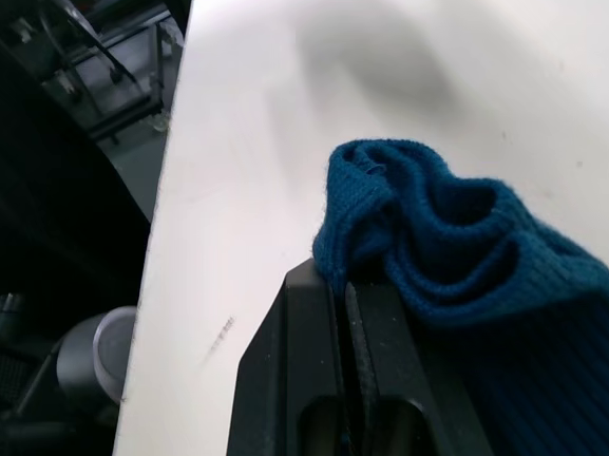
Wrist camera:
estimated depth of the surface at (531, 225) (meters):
0.07
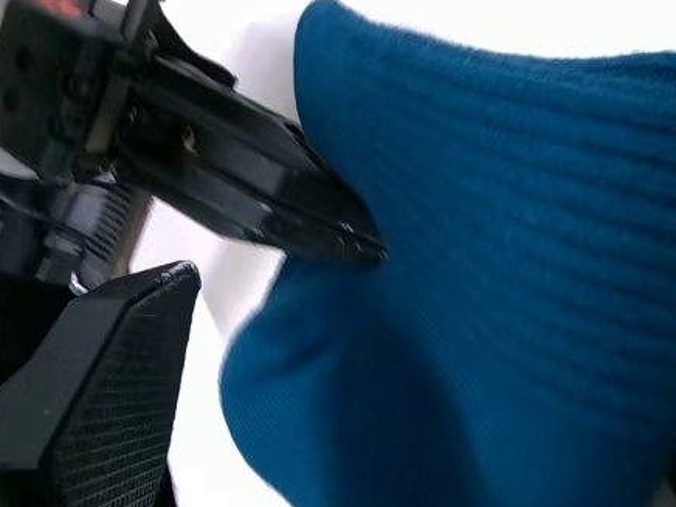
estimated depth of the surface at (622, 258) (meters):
0.07
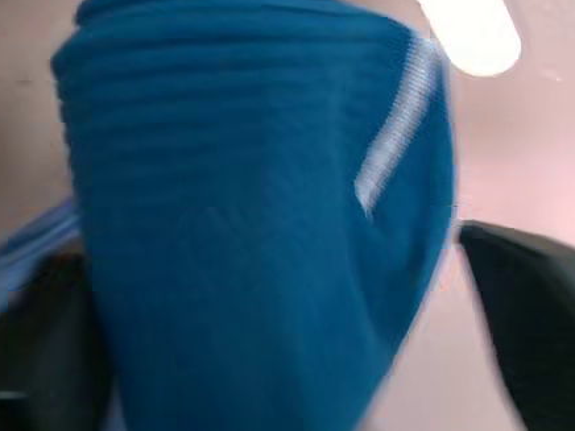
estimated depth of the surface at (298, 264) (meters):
0.08
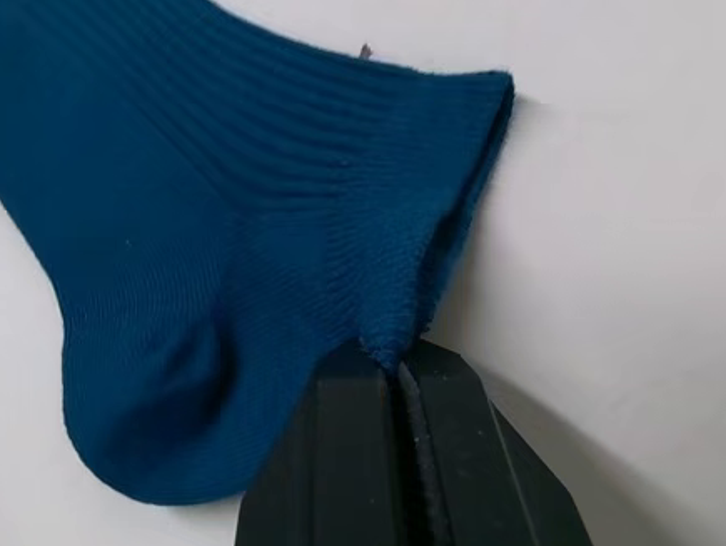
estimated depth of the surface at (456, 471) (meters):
0.06
